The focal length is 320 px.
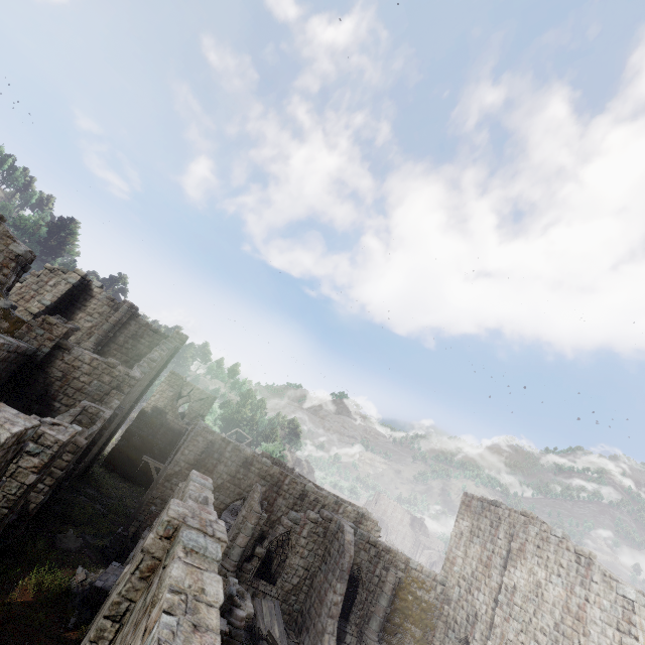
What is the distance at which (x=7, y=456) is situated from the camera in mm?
5648

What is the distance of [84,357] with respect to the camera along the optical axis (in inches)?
734

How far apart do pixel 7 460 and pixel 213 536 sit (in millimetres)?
3934

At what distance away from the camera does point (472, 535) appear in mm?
23219

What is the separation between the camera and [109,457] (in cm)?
3161

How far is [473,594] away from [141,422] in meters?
31.8

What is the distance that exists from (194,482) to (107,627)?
446 centimetres

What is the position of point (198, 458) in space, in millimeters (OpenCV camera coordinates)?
(-8497, 9253, 22016)

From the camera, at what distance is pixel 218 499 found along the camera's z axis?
72.5 ft

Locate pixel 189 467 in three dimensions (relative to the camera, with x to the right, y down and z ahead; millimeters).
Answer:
(-8925, 9740, 21719)

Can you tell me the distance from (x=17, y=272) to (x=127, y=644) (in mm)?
22121

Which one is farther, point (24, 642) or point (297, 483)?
point (297, 483)

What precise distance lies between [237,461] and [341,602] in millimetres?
10545

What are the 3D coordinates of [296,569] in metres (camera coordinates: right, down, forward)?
(-1.55, 14.91, 19.44)

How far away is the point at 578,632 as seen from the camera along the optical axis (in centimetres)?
1564

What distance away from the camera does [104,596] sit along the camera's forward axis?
12.2 metres

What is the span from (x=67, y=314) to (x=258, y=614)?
25.6 metres

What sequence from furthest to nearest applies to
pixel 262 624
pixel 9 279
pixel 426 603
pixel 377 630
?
1. pixel 426 603
2. pixel 377 630
3. pixel 9 279
4. pixel 262 624

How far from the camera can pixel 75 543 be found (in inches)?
619

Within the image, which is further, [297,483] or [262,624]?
[297,483]

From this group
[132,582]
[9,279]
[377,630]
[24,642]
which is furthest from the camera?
[377,630]

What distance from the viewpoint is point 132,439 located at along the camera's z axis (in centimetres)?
3256

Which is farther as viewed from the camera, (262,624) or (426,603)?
(426,603)
